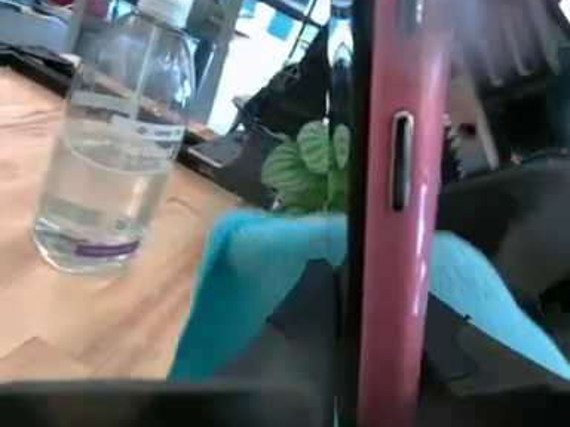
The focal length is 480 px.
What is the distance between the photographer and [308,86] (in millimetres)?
541

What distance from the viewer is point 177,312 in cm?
39.0

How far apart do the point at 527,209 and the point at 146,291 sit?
321 mm

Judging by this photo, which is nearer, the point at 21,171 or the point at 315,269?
the point at 315,269

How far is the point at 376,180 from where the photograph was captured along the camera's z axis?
6.1cm

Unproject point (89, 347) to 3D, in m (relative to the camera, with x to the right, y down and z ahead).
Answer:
(-0.127, 0.088, 0.322)

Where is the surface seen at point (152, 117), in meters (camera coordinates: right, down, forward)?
(-0.092, -0.067, 0.340)

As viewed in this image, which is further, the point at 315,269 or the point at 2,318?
the point at 2,318

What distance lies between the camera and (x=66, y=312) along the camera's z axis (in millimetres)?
341

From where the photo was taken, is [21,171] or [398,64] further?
[21,171]

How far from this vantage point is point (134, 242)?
0.394 meters

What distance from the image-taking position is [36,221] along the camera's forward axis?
379mm

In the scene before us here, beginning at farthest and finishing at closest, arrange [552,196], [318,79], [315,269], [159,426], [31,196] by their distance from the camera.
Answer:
[318,79] → [31,196] → [552,196] → [315,269] → [159,426]

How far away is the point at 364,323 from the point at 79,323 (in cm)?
31.5

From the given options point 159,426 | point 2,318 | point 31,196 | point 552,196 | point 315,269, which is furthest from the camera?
point 31,196

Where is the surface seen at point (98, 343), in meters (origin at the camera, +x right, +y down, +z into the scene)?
(-0.124, 0.087, 0.329)

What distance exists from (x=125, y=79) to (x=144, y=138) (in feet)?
0.137

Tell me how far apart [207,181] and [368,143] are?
573 mm

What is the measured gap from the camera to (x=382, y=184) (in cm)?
6.1

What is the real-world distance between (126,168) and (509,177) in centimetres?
27.8

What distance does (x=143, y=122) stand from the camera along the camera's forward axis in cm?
33.9

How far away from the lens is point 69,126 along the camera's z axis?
348 mm
